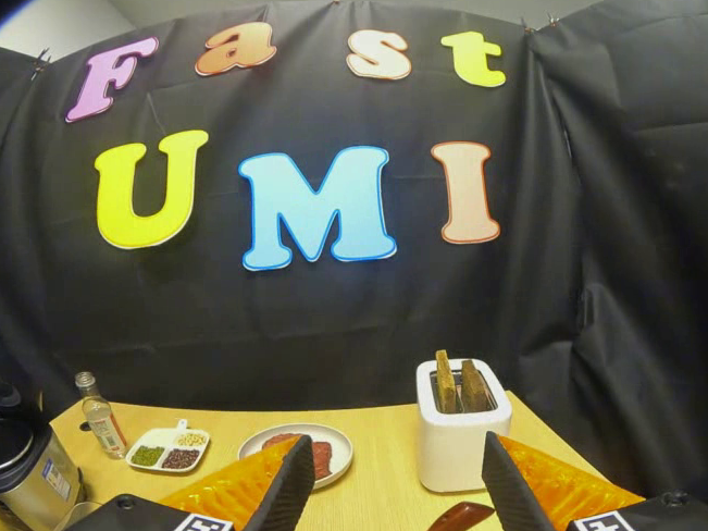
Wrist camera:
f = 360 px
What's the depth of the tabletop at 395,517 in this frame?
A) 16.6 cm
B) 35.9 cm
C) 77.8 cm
B)

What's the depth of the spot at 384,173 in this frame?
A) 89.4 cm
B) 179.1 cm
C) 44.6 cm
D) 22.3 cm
A)

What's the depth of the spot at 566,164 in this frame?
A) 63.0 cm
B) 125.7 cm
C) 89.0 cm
C)

